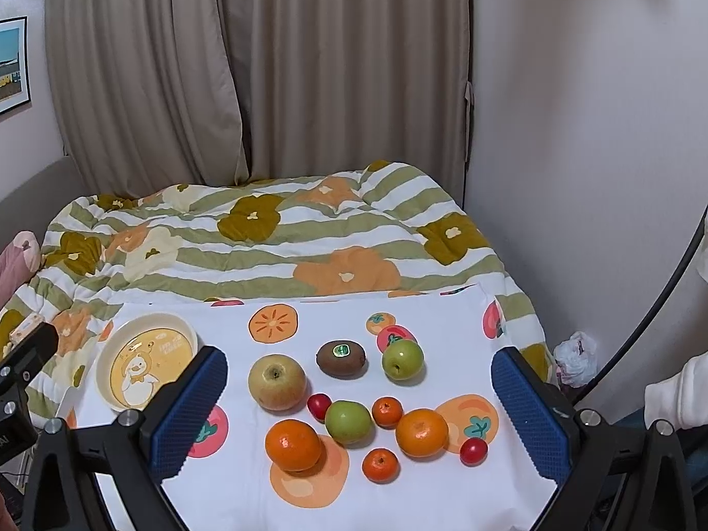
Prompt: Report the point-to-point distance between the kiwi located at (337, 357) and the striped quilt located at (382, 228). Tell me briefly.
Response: Straight line: 24.6 inches.

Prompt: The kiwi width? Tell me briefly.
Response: 2.6 inches, roughly.

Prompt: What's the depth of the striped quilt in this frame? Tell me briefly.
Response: 37.9 inches from the camera.

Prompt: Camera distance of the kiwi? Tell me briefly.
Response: About 15.3 inches.

